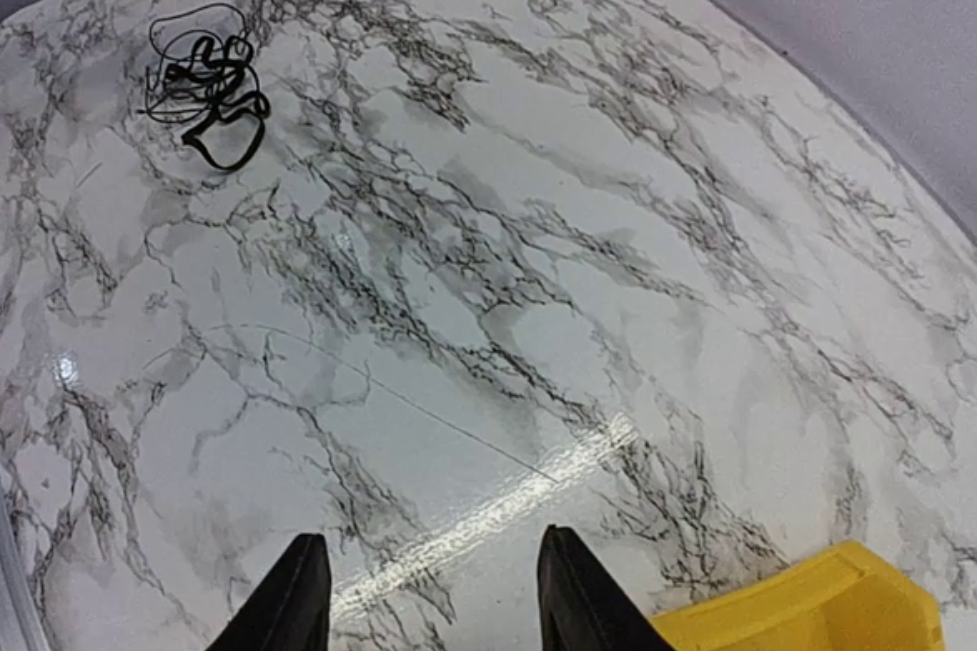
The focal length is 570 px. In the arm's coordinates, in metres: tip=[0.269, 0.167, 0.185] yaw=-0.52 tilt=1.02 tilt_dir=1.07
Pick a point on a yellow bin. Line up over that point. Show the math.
Yellow bin: at (841, 606)
Going straight down, the gripper lands at: (447, 580)
Offset right in the picture ≈ 0.196 m
Offset up in the picture ≈ -0.044 m
Picture right, in the arm's axes = (cos(yaw), sin(yaw)) = (cos(-0.52), sin(-0.52)) = (0.868, -0.497)
Picture up, in the arm's axes = (-sin(yaw), cos(yaw)) = (0.497, 0.868)
Move = offset right * picture right + offset up * picture up = 0.196 * (0.868, -0.497) + (-0.044) * (0.497, 0.868) = (0.148, -0.136) m
Target = tip + move = (0.269, 0.167) + (0.148, -0.136) = (0.417, 0.031) m
Distance to move = sqrt(0.148^2 + (-0.136)^2) = 0.201 m
Lined up already (within 0.02 m)? 0.201 >= 0.02, so no
